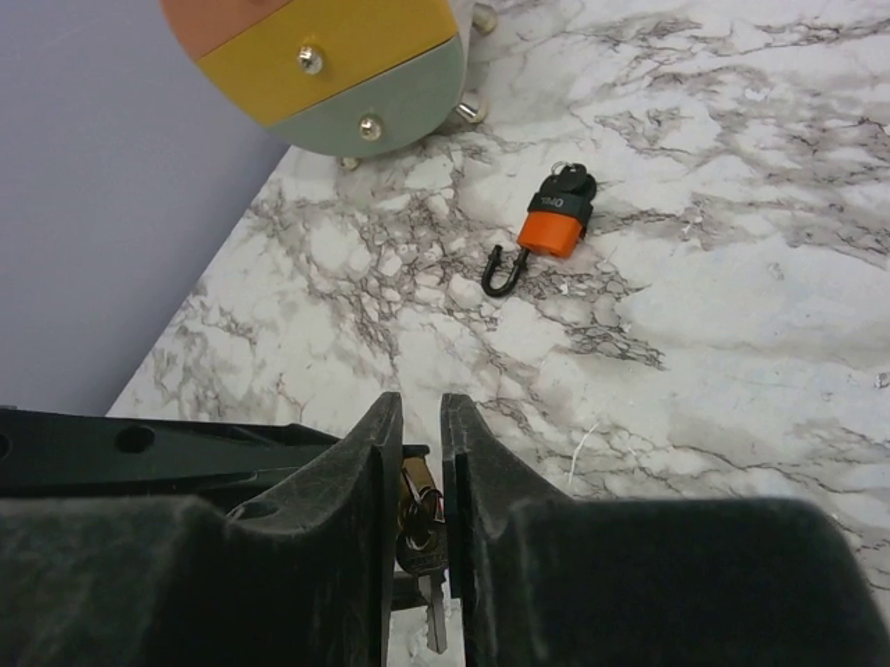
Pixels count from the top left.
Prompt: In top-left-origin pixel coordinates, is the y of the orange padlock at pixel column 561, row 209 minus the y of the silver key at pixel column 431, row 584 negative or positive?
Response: negative

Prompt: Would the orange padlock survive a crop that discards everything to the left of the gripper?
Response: yes

